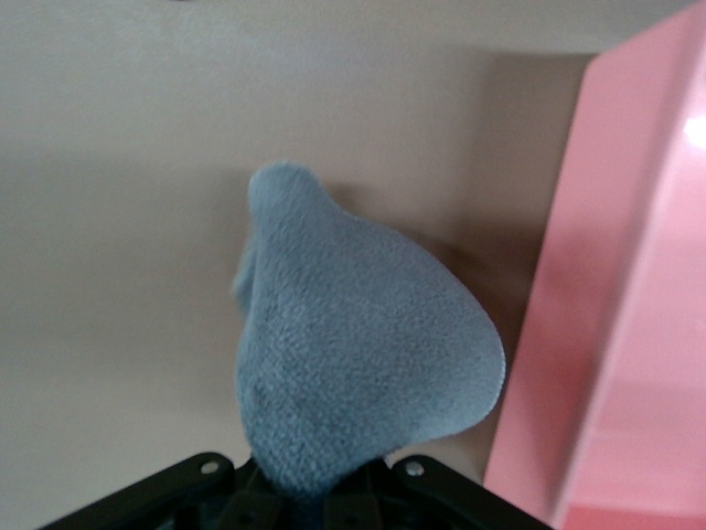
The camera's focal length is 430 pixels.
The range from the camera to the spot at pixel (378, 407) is 103 mm.
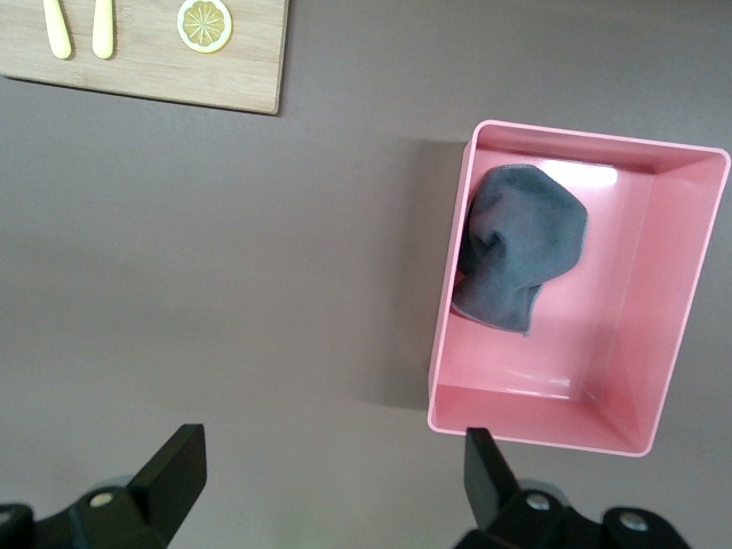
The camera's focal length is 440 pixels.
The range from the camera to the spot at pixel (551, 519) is 97 mm.
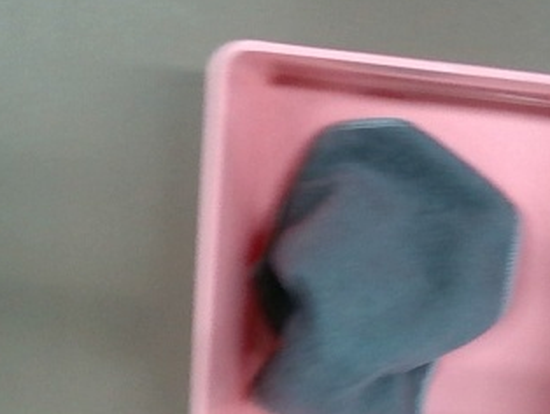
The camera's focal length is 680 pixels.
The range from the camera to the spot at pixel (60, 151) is 410 mm.
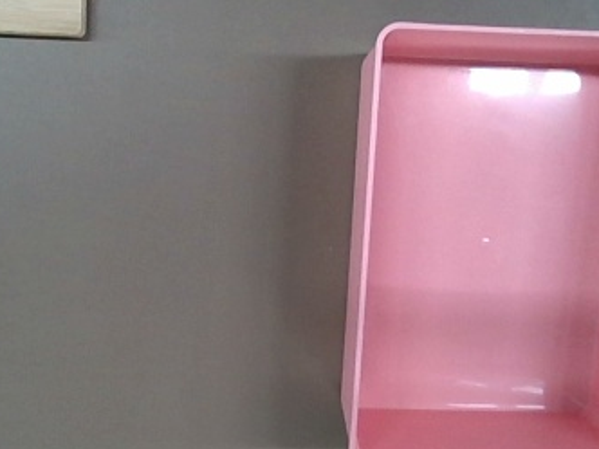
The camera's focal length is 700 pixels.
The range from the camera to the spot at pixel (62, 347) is 575 mm.
